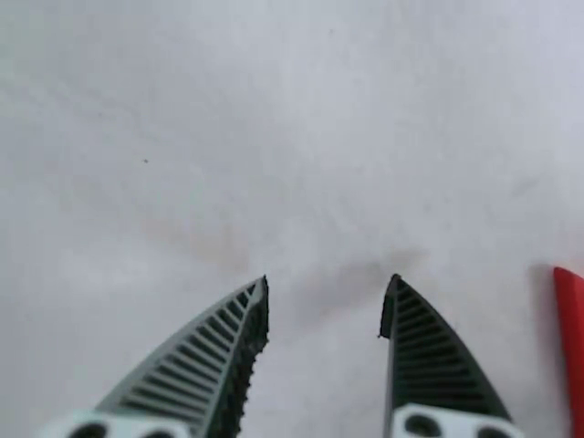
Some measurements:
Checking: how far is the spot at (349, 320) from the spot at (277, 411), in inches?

about 1.7 in

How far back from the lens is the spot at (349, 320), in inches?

about 5.5 in

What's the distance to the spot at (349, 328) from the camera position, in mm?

about 142 mm

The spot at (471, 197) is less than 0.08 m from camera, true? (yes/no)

no

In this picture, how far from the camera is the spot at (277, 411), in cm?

about 14.7 cm

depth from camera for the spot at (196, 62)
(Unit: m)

about 0.123 m

